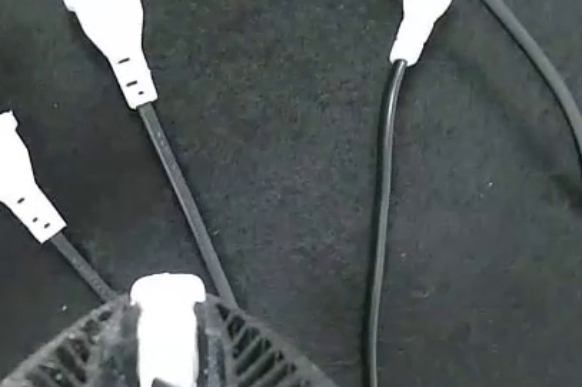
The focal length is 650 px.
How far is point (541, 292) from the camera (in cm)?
22.5
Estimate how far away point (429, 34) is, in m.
0.216
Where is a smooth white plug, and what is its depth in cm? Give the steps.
Pixel: (106, 3)
Edge pixels: (78, 22), (142, 14)
Apparent size = √((142 - 78)² + (22 - 14)²) = 64 px
Actual size ≈ 2.0 cm
Distance from the camera = focal length · actual size / apparent size = 650 · 2.0 / 64 = 20.3 cm
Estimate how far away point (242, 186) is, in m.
0.211
